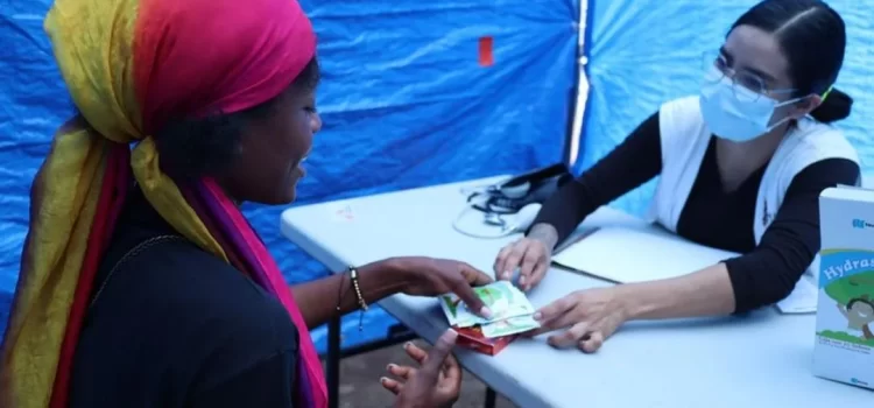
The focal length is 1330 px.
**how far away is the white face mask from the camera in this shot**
1.90m

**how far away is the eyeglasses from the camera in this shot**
1.90m

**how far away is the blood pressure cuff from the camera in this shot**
2.19m

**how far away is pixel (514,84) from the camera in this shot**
2.94m

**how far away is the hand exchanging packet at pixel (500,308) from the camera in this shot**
1.70m

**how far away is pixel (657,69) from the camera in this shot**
2.81m

